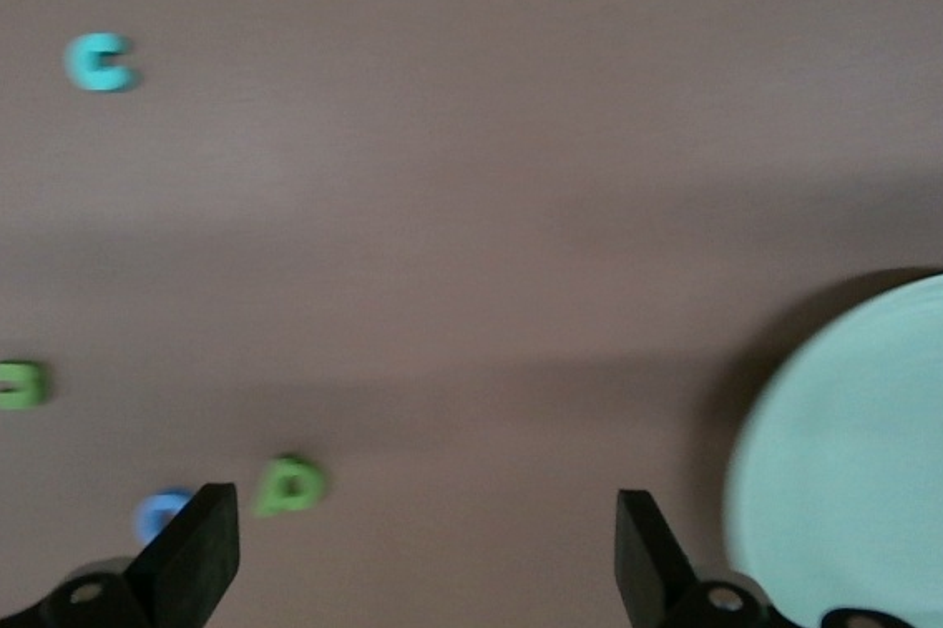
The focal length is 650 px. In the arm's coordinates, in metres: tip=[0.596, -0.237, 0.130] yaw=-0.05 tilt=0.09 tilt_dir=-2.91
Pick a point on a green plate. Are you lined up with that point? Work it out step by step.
Green plate: at (859, 505)
Where the gripper would land: (471, 377)
Gap right in the picture ≈ 0.173 m
Gap up in the picture ≈ -0.057 m
Picture right, in the arm's axes = (cos(yaw), sin(yaw)) = (cos(-0.05), sin(-0.05)) = (0.999, -0.050)
Picture up, in the arm's axes = (-sin(yaw), cos(yaw)) = (0.050, 0.999)
Move = gap right × picture right + gap up × picture up = 0.173 × (0.999, -0.050) + (-0.057) × (0.050, 0.999) = (0.170, -0.066) m
Goal = tip + move = (0.596, -0.237) + (0.170, -0.066) = (0.766, -0.303) m
Distance to move = √(0.170² + (-0.066)²) = 0.182 m
Lined up (within 0.02 m)? 0.182 ≥ 0.02, so no
